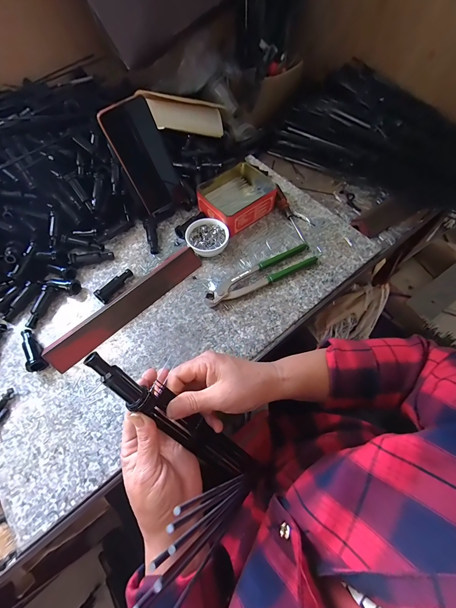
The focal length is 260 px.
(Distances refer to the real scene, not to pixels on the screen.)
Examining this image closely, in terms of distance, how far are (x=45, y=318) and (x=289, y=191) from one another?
19.66 inches

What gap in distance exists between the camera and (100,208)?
1.483 feet

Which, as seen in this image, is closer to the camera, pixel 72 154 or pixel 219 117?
pixel 72 154

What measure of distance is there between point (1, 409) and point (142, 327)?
0.20 m

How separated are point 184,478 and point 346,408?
205 millimetres

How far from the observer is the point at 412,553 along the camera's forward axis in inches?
6.72

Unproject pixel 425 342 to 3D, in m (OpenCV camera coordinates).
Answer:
(0.239, 0.047, 0.316)

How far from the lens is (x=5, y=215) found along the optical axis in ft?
1.36

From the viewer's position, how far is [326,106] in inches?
24.84

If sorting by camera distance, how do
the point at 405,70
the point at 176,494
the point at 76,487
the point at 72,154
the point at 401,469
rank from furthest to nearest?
the point at 405,70
the point at 72,154
the point at 76,487
the point at 176,494
the point at 401,469

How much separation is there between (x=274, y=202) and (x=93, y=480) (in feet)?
1.67

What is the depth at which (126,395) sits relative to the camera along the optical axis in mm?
236

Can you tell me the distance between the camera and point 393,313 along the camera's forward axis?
123.4cm

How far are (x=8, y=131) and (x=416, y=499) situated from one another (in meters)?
0.67

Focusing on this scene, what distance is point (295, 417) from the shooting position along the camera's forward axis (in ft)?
1.63

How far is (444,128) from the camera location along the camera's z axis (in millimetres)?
491

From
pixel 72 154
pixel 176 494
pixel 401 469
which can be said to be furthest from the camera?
pixel 72 154

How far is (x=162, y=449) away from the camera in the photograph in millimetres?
274

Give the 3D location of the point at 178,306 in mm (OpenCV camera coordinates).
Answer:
(-77, 4, 411)

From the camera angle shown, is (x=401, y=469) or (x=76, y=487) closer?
(x=401, y=469)

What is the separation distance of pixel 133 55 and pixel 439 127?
1.870 feet

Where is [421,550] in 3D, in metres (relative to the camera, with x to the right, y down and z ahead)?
(0.124, 0.158, 0.168)

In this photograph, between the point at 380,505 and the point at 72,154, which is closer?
the point at 380,505
